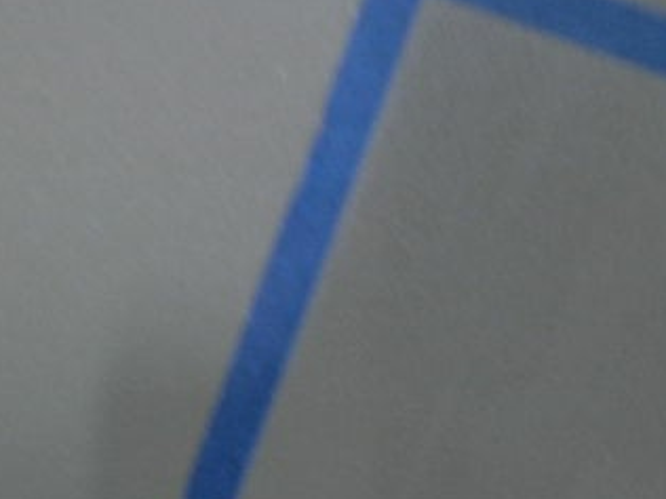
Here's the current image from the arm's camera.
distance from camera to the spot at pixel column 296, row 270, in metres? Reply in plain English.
From the viewpoint of this photo, the spot at pixel column 296, row 270 is 0.185 m away.

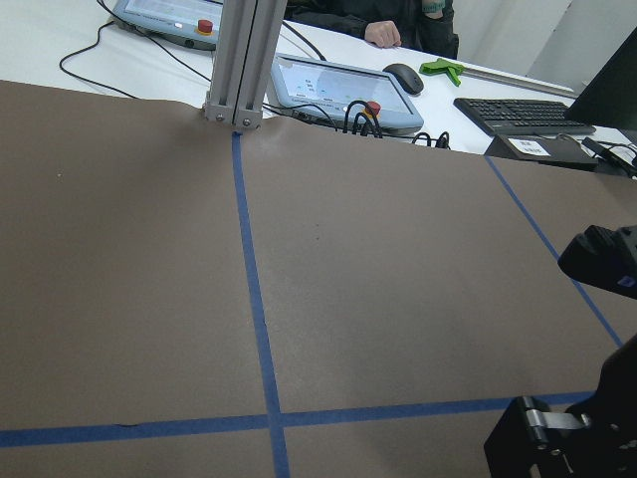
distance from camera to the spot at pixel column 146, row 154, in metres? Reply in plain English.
From the viewpoint of this photo, the spot at pixel column 146, row 154 is 0.489 m away.

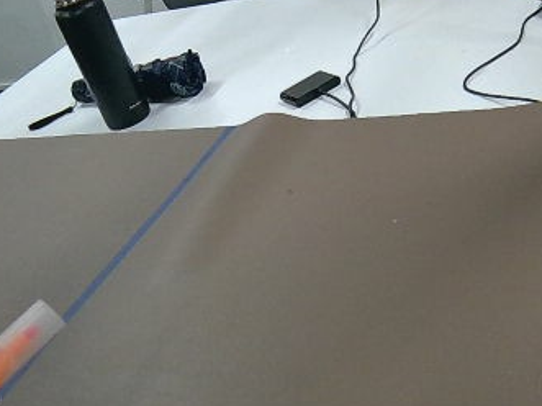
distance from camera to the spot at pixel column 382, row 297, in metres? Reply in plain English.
From the viewpoint of this photo, the spot at pixel column 382, row 297 is 0.485 m away.

